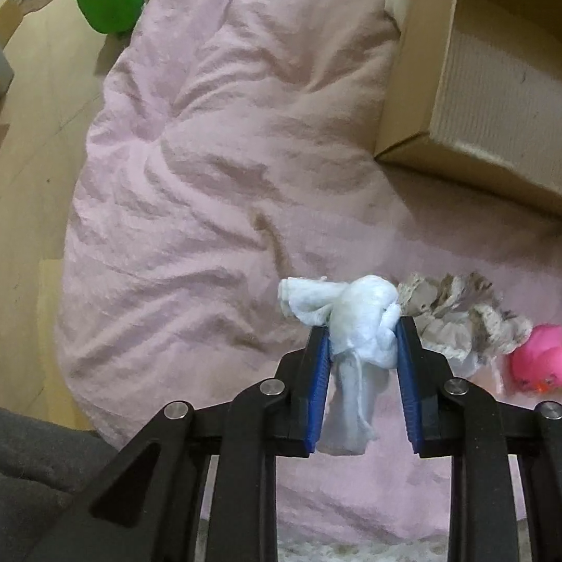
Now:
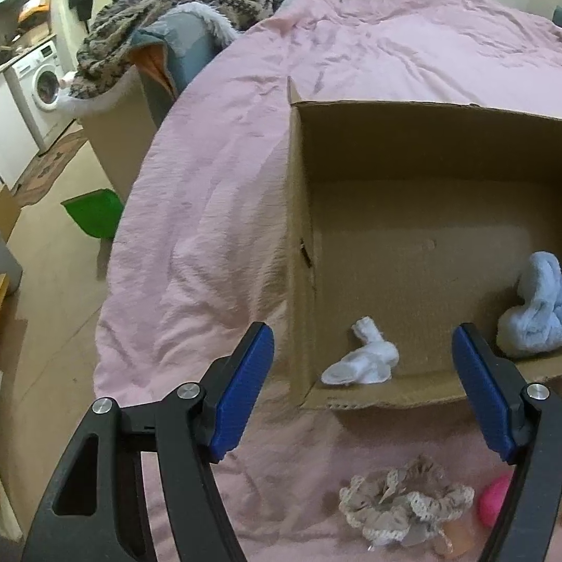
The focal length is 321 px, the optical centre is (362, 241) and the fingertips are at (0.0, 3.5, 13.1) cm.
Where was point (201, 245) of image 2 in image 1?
out of view
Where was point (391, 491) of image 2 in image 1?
[448, 302]
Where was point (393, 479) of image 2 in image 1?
[456, 287]
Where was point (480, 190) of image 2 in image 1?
out of view
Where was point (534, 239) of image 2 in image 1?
out of view
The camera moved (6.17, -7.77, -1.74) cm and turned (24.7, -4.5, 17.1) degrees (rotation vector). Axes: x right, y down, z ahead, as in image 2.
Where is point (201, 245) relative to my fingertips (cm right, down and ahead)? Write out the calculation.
Same point in image 1: out of view, so can't triangulate
Depth by eye: about 29.2 cm
Right of the camera: about -16.1 cm
Down from the camera: about 0.4 cm
Offset = (right, down, depth) - fingertips = (-16.1, 0.4, 29.2) - (0.0, 3.5, 13.1) = (-16.1, -3.1, 16.1) cm
Is that point where the fingertips would close? no
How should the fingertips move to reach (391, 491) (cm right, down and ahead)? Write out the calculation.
Same point in image 1: (448, 302)
Lens distortion: large, but it has little effect on this depth
Without the rotation = (448, 302) rotated by (-24.7, 4.5, -17.1) degrees = (535, 430)
Disparity in x = 535 - 391 = 144 px
Pixels from centre = 535 - 362 = 173 px
Depth = (focal length * move right - pixels from centre * move ahead) / disparity = (321 * 6.17 - 173 * (-1.74)) / 144 = (1980.57 - (-301.02)) / 144 = 2281.59 / 144 = 15.8 cm
Right of the camera: about 1.8 cm
Down from the camera: about 15.9 cm
Offset = (right, down, depth) - fingertips = (1.8, 15.9, 15.8) - (0.0, 3.5, 13.1) = (1.8, 12.4, 2.7) cm
Is that point where the fingertips would close? no
